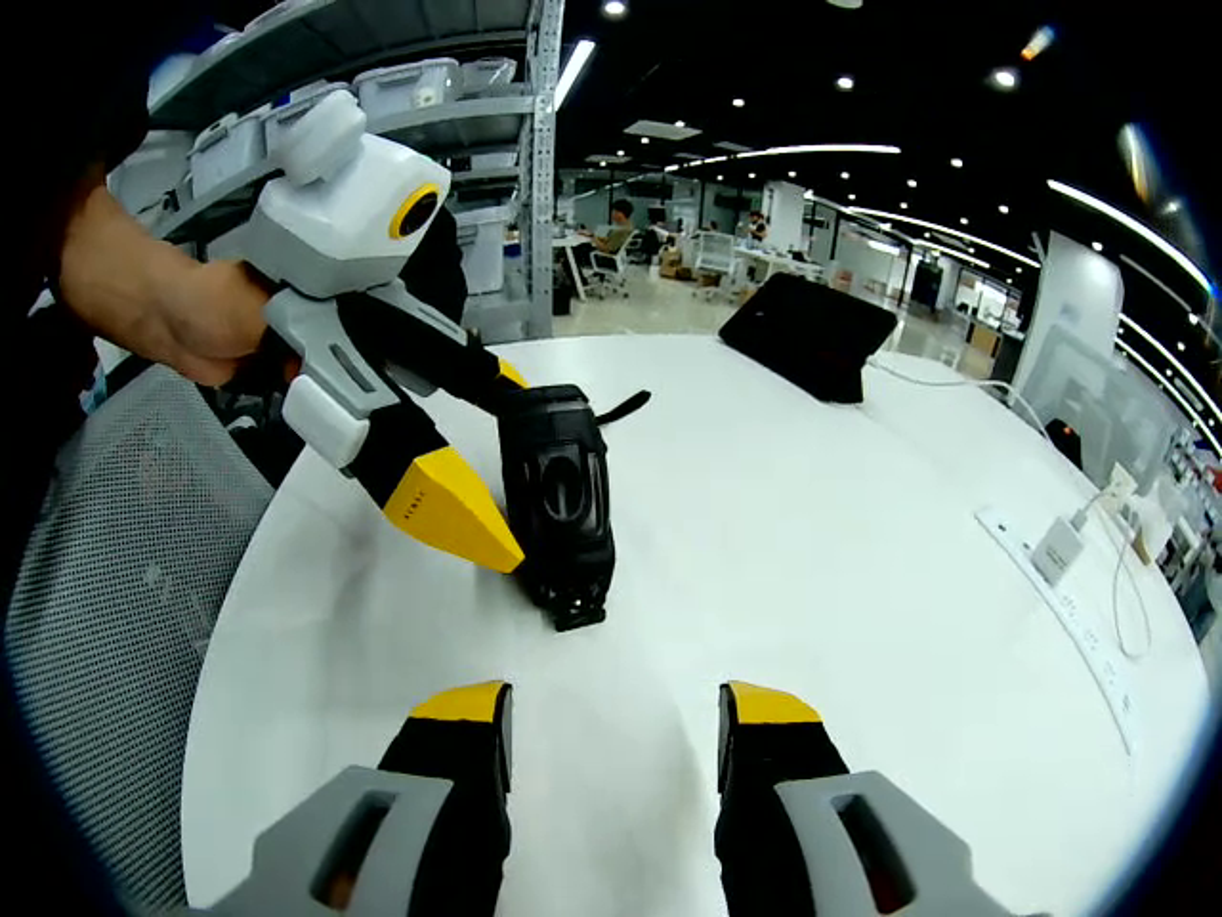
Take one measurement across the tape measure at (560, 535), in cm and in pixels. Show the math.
Real size: about 10.9 cm
Edge pixels: (547, 387), (569, 627)
Size in pixels = sqrt((569 - 547)^2 + (627 - 387)^2) = 241 px
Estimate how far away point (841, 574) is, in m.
0.208
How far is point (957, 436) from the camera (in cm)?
37.7
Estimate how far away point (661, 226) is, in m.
4.845
